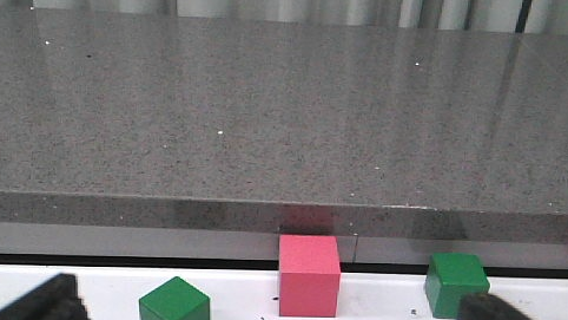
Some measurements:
An arm moving in from the image's right side grabs the first object it reaches horizontally. Which is it, the green cube at [173, 311] or the pink block at [310, 263]?

The pink block.

Going by the picture, should the green cube at [173, 311] be shifted left or right to make it less off-centre?

Right.

